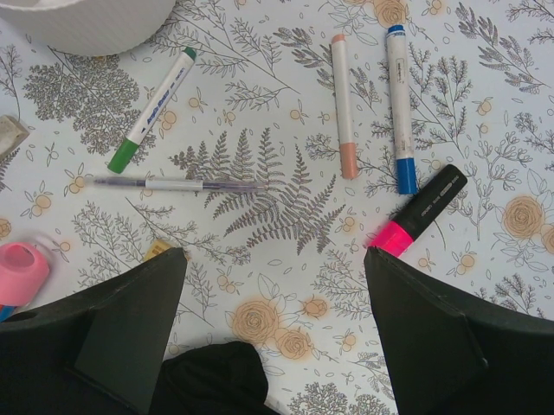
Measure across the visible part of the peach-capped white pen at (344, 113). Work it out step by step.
Actual size ≈ 12.1 cm
Edge pixels: (338, 35), (350, 178)
Size in the image = √((350 − 338)² + (178 − 35)²) = 144 px
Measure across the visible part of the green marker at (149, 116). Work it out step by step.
Actual size ≈ 12.3 cm
Edge pixels: (113, 172), (193, 49)
Size in the image = √((193 − 113)² + (172 − 49)²) = 147 px
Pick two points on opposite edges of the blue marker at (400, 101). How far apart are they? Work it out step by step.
Actual size ≈ 14.2 cm
Edge pixels: (395, 26), (408, 194)
Size in the image = √((408 − 395)² + (194 − 26)²) = 169 px
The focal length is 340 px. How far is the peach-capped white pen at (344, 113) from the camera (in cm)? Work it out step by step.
Distance from the camera = focal length × actual size / size in the image = 340 × 12.1 / 144 = 28.6 cm
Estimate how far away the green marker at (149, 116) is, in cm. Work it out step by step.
Distance from the camera = focal length × actual size / size in the image = 340 × 12.3 / 147 = 28.4 cm
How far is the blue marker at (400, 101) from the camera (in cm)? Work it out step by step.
Distance from the camera = focal length × actual size / size in the image = 340 × 14.2 / 169 = 28.6 cm
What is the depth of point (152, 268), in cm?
11.3
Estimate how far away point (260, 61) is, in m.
0.29
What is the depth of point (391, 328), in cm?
11.5
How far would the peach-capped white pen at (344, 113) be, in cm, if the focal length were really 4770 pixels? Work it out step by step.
Distance from the camera = focal length × actual size / size in the image = 4770 × 12.1 / 144 = 400.8 cm
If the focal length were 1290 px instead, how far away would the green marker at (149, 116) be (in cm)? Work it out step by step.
Distance from the camera = focal length × actual size / size in the image = 1290 × 12.3 / 147 = 107.9 cm
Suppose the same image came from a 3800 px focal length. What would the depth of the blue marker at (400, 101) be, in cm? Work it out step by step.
Distance from the camera = focal length × actual size / size in the image = 3800 × 14.2 / 169 = 319.3 cm
